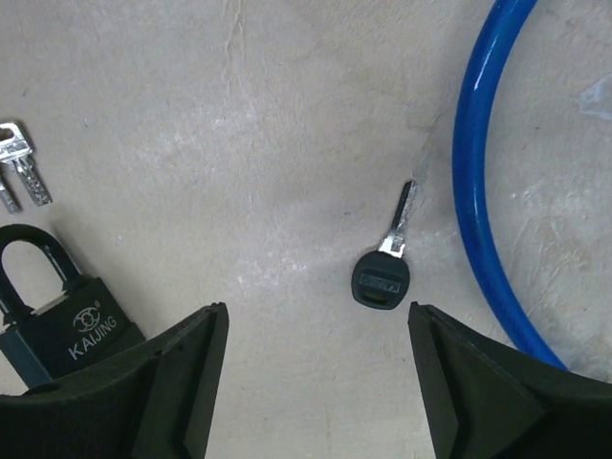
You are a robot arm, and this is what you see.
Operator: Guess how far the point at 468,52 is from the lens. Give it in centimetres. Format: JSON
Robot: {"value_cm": 15.6}
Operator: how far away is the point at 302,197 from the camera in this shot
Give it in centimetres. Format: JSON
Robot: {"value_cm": 18.9}
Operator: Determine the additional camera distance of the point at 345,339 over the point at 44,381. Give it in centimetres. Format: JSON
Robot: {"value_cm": 3.6}
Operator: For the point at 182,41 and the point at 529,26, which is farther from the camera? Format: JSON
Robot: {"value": "point at 182,41"}
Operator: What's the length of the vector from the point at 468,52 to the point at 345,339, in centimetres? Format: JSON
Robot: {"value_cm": 14.5}
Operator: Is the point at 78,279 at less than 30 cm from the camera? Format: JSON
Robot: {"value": true}
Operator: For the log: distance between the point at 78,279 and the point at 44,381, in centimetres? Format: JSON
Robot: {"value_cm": 5.3}
